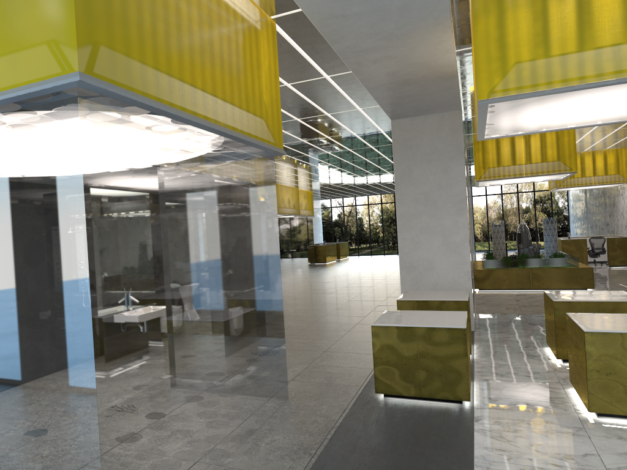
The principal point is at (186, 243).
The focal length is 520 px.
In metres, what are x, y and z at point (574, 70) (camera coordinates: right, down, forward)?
(4.59, -2.05, 6.19)

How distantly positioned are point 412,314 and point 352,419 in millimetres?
2441

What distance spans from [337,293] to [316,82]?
12225 millimetres

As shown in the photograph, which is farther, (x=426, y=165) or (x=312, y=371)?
(x=426, y=165)

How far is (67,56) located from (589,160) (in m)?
31.0

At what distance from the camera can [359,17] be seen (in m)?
6.78

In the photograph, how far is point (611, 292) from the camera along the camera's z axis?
9.90 metres

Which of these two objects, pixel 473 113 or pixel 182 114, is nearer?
pixel 182 114

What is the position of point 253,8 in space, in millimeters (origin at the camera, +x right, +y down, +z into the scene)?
(964, -3312, 7391)

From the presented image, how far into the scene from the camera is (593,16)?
6.08 meters

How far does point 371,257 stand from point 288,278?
65.0 ft

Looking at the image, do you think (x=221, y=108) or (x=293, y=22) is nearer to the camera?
(x=221, y=108)

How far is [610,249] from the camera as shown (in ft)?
85.2

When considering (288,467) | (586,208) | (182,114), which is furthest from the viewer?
(586,208)

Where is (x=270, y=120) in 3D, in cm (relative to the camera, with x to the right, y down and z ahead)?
(125, -183, 777)

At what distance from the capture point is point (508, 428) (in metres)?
6.60

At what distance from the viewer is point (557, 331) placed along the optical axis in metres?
9.32

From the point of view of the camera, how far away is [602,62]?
6055 mm

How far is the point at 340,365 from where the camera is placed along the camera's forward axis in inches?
401

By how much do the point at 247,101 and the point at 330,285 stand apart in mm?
19552

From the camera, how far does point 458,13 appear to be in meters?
8.18

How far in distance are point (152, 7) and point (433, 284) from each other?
1087cm

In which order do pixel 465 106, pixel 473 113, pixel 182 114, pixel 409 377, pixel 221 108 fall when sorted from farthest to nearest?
1. pixel 473 113
2. pixel 465 106
3. pixel 409 377
4. pixel 221 108
5. pixel 182 114
